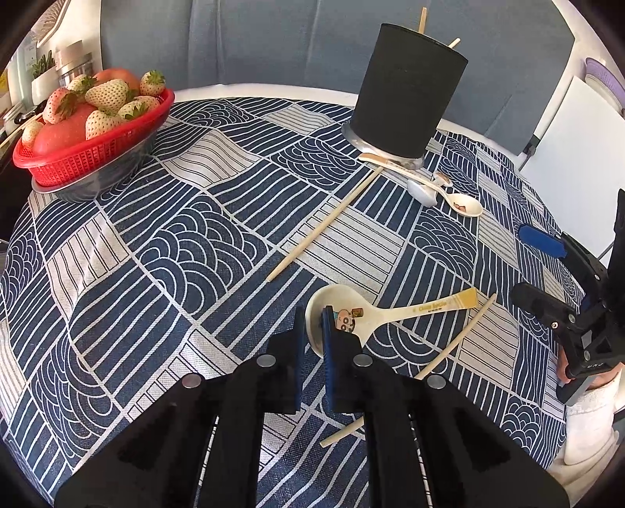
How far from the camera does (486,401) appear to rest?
118mm

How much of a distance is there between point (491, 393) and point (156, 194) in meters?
0.310

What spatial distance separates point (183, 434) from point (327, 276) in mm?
125

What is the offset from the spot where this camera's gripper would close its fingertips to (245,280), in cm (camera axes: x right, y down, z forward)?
(-4.0, -1.9, 1.1)

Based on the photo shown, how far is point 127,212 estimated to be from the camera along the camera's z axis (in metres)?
0.148

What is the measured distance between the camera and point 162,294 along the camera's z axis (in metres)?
0.123

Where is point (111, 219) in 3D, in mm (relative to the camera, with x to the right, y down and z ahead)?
(-159, -27, 140)

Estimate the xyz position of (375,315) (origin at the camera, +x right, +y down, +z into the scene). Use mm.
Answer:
(39, 38, 142)

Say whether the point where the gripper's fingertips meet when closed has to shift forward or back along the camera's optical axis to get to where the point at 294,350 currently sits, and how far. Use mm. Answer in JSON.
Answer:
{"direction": "back", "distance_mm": 45}

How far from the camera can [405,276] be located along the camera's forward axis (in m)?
0.168

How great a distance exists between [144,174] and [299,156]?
15.3cm

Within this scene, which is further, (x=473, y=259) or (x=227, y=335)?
(x=473, y=259)

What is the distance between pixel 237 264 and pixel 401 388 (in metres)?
0.117

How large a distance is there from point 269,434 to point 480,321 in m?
0.176

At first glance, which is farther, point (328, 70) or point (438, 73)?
point (328, 70)

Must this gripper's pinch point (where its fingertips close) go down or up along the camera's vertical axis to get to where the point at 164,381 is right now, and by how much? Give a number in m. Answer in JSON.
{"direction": "down", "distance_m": 0.033}

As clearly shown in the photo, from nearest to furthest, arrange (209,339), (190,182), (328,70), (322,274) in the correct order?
(209,339), (322,274), (190,182), (328,70)

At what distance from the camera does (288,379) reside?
0.072 metres

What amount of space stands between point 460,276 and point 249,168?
210 mm

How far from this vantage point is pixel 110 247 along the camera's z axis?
12.9cm

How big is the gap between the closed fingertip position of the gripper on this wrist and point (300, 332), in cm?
3.2

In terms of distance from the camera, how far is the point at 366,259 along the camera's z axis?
0.556ft

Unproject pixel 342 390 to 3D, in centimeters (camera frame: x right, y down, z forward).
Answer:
(1.0, 4.3, 6.7)

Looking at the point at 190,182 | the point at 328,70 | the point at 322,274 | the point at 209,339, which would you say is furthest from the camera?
the point at 328,70

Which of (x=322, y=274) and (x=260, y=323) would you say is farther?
(x=322, y=274)

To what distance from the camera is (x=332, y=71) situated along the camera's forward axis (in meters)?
0.343

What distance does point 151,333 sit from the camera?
0.356 feet
